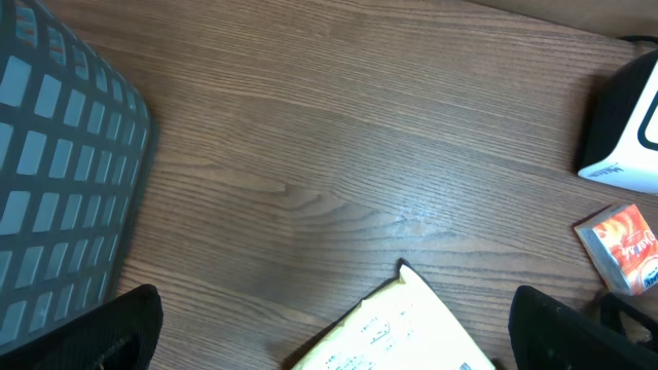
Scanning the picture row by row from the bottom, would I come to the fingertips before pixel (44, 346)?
no
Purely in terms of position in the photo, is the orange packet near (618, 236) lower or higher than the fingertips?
higher
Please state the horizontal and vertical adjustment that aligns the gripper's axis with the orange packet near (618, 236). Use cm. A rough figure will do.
28 centimetres right, then 11 centimetres down
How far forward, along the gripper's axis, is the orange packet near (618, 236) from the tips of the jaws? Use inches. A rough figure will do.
roughly 8 inches
